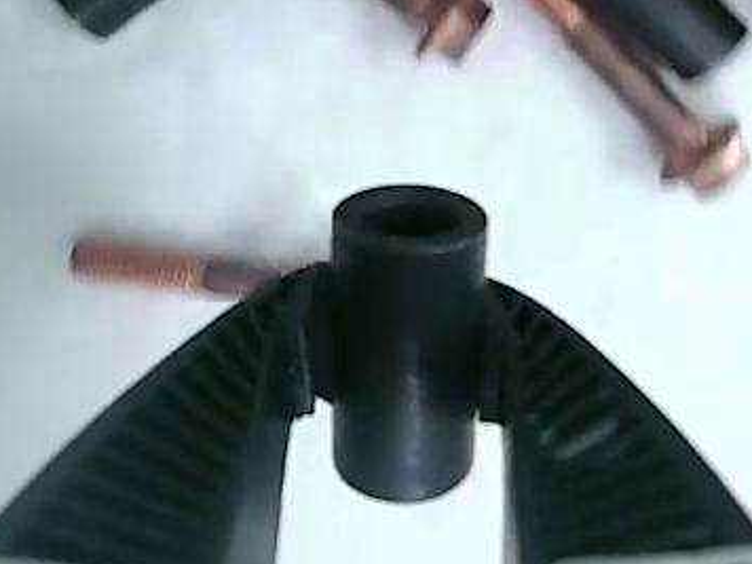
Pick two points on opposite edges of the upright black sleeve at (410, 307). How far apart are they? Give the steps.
True size ≈ 4.4 cm
Edge pixels: (410, 186), (410, 501)
Apparent size = 501 - 186 = 315 px
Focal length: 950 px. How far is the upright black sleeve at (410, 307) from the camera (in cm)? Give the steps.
Distance from the camera = focal length × true size / apparent size = 950 × 4.4 / 315 = 13.3 cm
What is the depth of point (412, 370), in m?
0.124
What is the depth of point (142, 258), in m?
0.203
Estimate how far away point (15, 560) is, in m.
0.082
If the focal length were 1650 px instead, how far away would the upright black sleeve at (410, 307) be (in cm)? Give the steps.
Distance from the camera = focal length × true size / apparent size = 1650 × 4.4 / 315 = 23.0 cm
